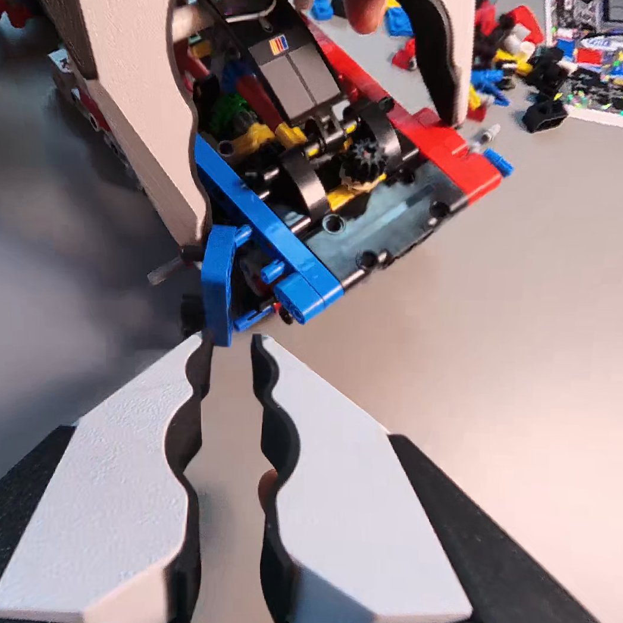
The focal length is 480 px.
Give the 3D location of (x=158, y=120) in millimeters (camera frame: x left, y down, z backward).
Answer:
(42, -49, -130)

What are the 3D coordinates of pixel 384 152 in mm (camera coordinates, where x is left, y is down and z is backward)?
(-21, -50, -171)

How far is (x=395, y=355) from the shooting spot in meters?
0.199

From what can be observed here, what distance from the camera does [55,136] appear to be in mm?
209

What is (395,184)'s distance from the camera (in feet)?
0.572

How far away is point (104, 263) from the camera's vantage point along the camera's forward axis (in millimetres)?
188

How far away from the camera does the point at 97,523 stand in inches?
2.62

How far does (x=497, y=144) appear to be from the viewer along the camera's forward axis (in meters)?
0.261

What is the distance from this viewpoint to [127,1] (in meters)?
0.116

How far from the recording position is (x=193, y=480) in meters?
0.159

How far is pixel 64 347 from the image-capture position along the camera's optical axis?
0.169 meters

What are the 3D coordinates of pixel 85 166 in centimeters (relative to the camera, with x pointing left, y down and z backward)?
(10.0, -6.2, -20.7)
